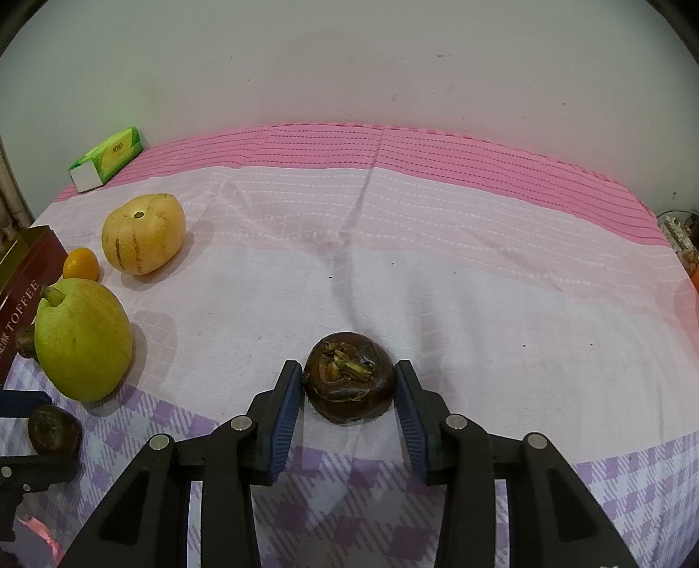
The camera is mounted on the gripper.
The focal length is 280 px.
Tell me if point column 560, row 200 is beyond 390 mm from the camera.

No.

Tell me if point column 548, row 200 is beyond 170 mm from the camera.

Yes.

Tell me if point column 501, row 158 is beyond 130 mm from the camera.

Yes.

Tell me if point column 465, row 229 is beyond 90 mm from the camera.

Yes.

